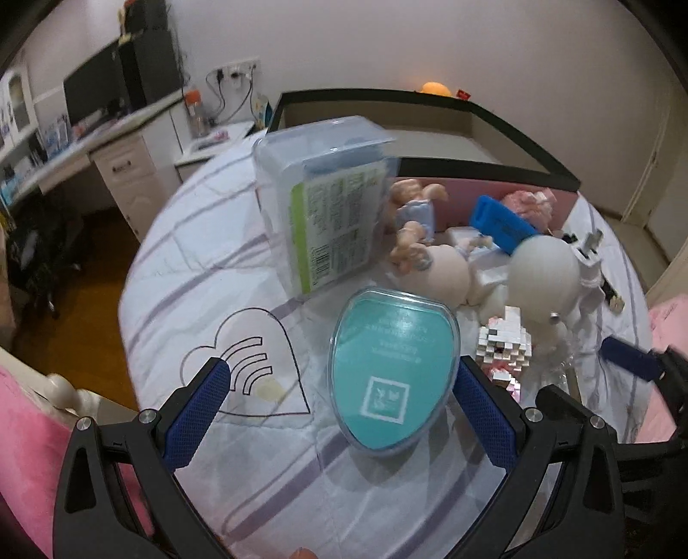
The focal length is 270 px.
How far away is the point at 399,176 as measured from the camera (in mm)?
151

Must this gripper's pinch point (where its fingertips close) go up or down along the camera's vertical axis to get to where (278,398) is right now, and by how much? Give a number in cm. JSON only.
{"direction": "down", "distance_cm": 2.0}

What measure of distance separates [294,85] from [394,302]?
53.15 inches

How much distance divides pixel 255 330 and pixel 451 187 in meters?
0.151

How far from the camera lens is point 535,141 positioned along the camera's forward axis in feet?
3.909

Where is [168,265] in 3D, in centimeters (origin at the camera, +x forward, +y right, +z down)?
(16.7, -12.5, -1.3)

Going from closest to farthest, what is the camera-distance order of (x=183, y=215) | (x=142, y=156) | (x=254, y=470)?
(x=254, y=470), (x=183, y=215), (x=142, y=156)

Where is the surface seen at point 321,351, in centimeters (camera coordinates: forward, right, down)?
(13.1, -0.8, 3.4)

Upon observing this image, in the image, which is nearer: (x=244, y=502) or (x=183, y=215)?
(x=244, y=502)

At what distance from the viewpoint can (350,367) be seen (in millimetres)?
98

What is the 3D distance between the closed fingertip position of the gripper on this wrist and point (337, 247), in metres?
0.053

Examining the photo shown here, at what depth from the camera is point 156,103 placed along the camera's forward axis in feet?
2.302

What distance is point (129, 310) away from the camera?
14.7cm

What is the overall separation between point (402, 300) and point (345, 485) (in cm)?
8.6

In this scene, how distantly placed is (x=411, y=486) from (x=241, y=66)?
4.856 feet

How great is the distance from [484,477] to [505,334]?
7.0 cm

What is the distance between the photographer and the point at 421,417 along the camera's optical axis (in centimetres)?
8.6

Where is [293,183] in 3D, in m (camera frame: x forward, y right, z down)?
(0.091, -0.016, -0.036)

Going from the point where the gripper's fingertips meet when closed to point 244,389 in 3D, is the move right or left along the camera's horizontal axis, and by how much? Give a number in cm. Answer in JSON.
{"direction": "left", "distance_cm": 4.6}

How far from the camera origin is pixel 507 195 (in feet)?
0.534

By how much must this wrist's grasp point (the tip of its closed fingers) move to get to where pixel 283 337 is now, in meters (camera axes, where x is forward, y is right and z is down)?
(0.005, -0.028, -0.006)

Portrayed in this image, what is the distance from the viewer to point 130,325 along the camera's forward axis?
0.140 metres

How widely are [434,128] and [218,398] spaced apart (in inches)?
16.20

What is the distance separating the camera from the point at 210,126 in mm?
1112

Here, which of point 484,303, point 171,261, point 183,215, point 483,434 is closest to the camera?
point 483,434

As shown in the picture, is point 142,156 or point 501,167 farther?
point 142,156

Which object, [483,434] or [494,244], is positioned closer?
[483,434]
